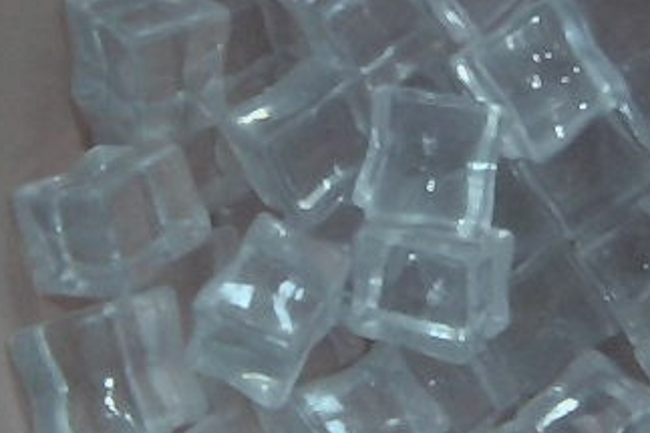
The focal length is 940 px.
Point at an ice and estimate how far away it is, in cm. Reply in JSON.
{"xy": [105, 224], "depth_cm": 15.5}
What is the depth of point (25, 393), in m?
0.146
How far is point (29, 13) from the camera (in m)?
0.148
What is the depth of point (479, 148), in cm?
16.5
